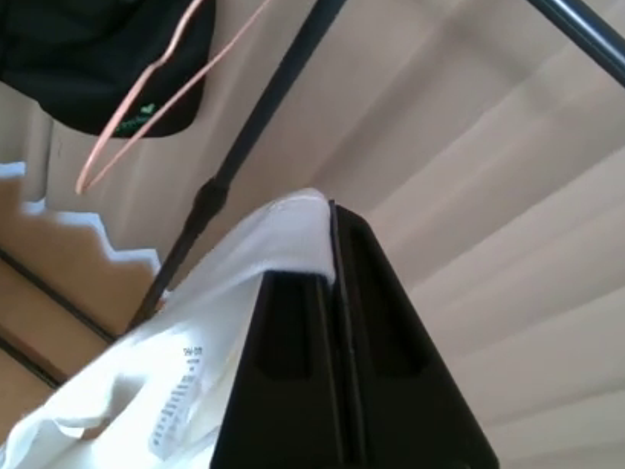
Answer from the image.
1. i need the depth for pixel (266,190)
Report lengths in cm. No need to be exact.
102 centimeters
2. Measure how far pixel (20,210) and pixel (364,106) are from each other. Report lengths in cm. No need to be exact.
102 centimeters
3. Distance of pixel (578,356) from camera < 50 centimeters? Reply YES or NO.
NO
